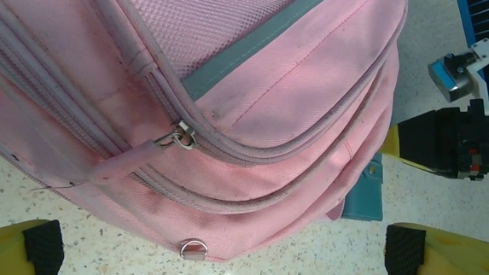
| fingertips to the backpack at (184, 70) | 7 cm |
